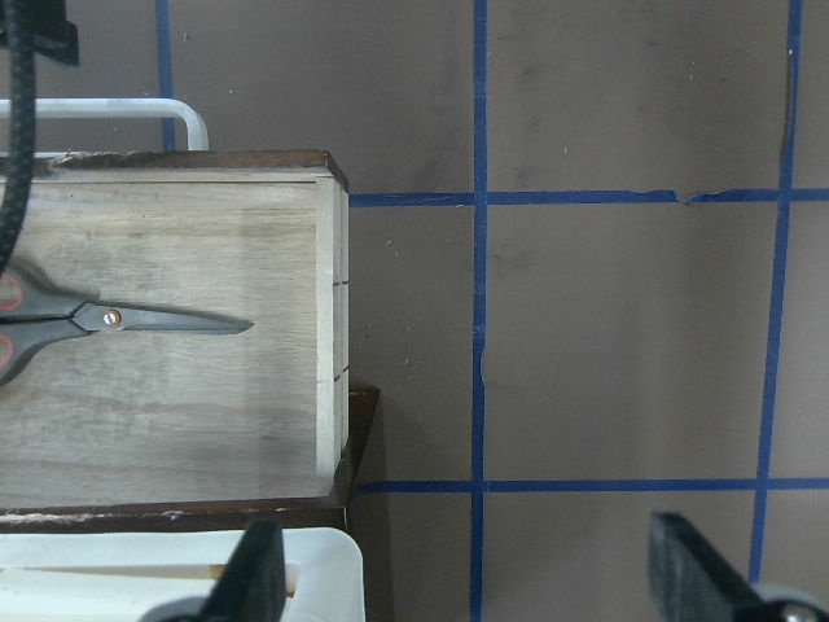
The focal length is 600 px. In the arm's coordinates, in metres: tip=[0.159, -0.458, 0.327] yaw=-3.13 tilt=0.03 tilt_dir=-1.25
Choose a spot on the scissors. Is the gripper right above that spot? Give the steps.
Scissors: at (42, 316)
Going straight down, the gripper lands at: (439, 352)
Offset right in the image ≈ -0.242 m
Offset up in the image ≈ 0.044 m
Image right, in the arm's axes = (cos(yaw), sin(yaw)) = (cos(-3.13), sin(-3.13)) = (-1.000, -0.012)
Image up, in the arm's axes = (-sin(yaw), cos(yaw)) = (0.012, -1.000)
Move = offset right × image right + offset up × image up = -0.242 × (-1.000, -0.012) + 0.044 × (0.012, -1.000) = (0.243, -0.041) m
New position = tip + move = (0.159, -0.458) + (0.243, -0.041) = (0.402, -0.499) m
Length of the move = √(0.243² + (-0.041)²) = 0.246 m
Lined up (within 0.02 m)? 0.246 ≥ 0.02, so no
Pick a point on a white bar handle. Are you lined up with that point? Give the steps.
White bar handle: at (110, 106)
Going straight down, the gripper lands at: (439, 352)
Offset right in the image ≈ -0.179 m
Offset up in the image ≈ 0.160 m
Image right, in the arm's axes = (cos(yaw), sin(yaw)) = (cos(-3.13), sin(-3.13)) = (-1.000, -0.012)
Image up, in the arm's axes = (-sin(yaw), cos(yaw)) = (0.012, -1.000)
Move = offset right × image right + offset up × image up = -0.179 × (-1.000, -0.012) + 0.160 × (0.012, -1.000) = (0.181, -0.158) m
New position = tip + move = (0.159, -0.458) + (0.181, -0.158) = (0.340, -0.616) m
Length of the move = √(0.181² + (-0.158)²) = 0.240 m
Lined up (within 0.02 m)? 0.240 ≥ 0.02, so no
